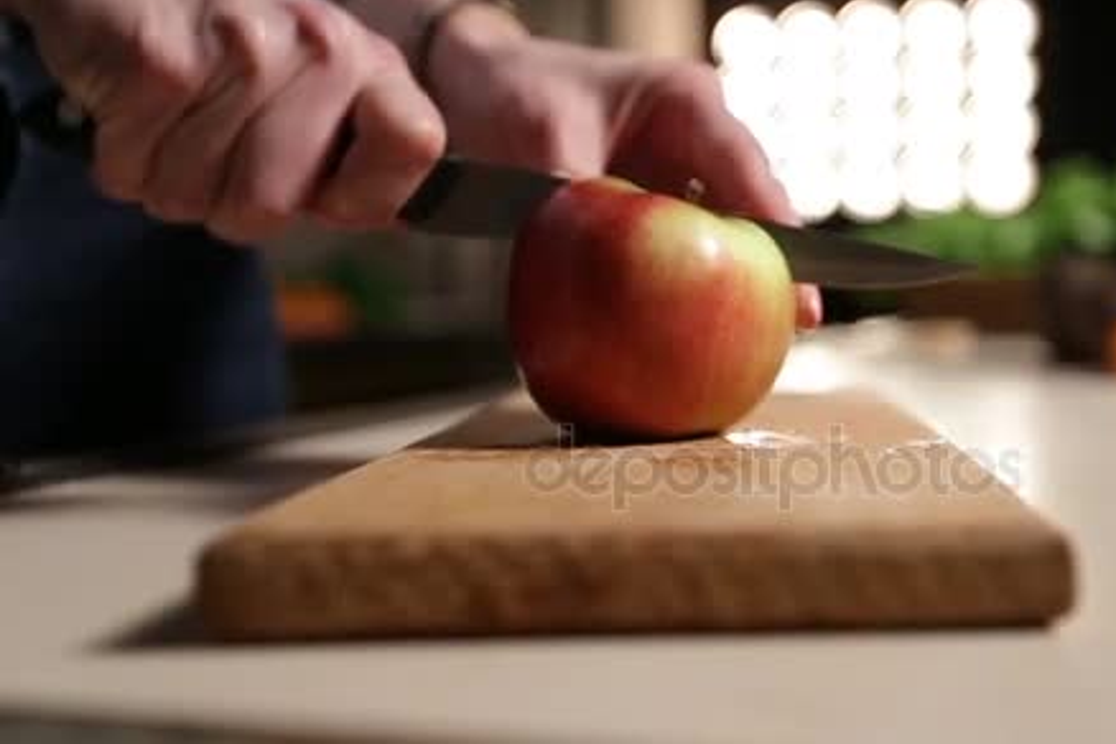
Determine the length of the knife.
Answer: approx. 28.4 cm
The red apple width?
Answer: approx. 7.7 cm
Which is farther from the spot the photo was taken from, the red apple or the wooden cutting board?
Answer: the red apple
So how far away from us is the knife in this picture?
Answer: approx. 67.1 cm
